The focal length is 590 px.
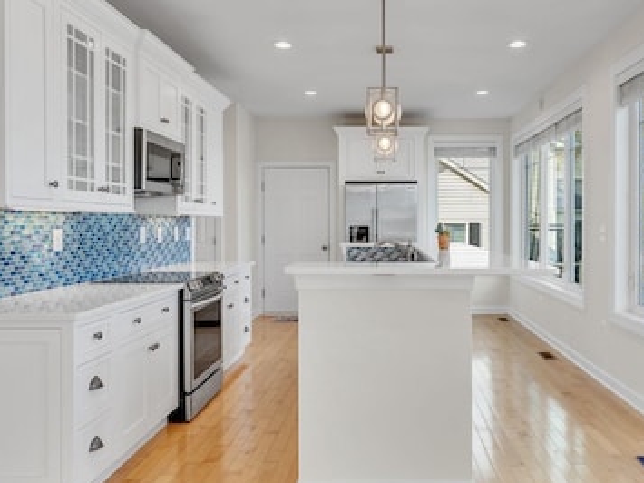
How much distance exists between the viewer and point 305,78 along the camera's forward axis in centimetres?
586

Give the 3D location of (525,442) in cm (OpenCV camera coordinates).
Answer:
(119, 117, 334)

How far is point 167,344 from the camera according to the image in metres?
3.80

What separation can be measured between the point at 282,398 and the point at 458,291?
2.15 m

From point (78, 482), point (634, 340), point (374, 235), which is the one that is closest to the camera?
point (78, 482)

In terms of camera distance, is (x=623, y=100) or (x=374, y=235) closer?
(x=623, y=100)

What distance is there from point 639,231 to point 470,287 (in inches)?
84.0

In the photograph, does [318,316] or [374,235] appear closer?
[318,316]

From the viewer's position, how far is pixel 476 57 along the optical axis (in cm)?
496

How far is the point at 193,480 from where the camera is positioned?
3.11 m

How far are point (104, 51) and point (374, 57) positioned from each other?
2.29 m

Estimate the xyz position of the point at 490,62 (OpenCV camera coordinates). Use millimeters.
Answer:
(1523, -1612, 5139)

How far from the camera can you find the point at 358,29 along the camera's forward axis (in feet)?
14.2

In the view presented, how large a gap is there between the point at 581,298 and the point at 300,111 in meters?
4.18

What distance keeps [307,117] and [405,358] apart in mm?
5580

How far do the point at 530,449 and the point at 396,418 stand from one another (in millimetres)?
1023

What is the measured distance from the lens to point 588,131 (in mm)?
4702

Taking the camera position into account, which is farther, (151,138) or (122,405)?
(151,138)

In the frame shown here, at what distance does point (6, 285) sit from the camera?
10.6ft

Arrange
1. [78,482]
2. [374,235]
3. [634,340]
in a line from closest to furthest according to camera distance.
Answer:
[78,482]
[634,340]
[374,235]

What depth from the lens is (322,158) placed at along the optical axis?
795 cm

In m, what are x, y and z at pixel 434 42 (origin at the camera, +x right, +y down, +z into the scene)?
(0.90, -1.57, 4.57)

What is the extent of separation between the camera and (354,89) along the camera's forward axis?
6.29 m
